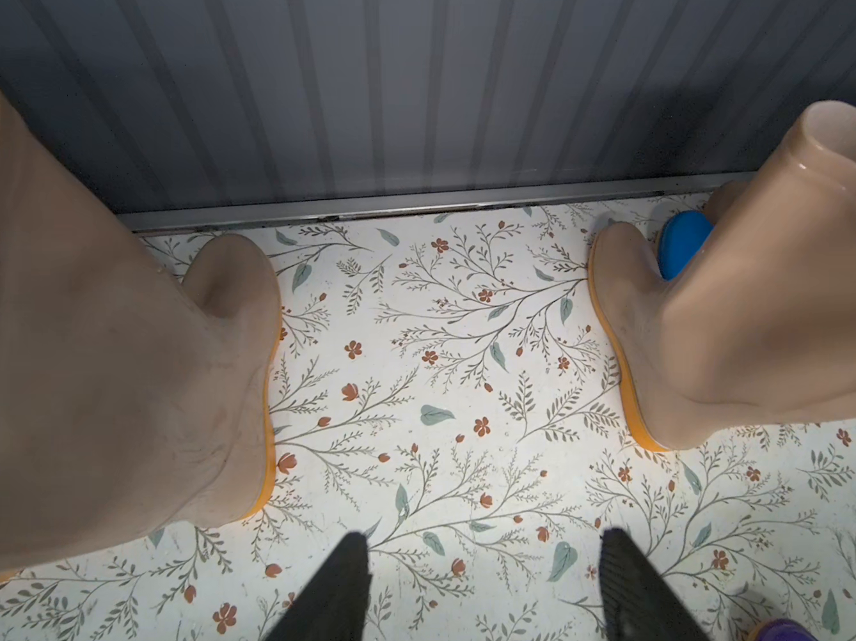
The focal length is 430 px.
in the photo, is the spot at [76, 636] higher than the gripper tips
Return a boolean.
False.
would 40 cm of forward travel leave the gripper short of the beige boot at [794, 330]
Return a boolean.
false
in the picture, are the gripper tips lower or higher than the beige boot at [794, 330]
In the picture, the gripper tips appear lower than the beige boot at [794, 330].
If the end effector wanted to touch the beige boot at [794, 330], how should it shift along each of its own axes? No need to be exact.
It's 20 cm right, 5 cm down and 18 cm forward.
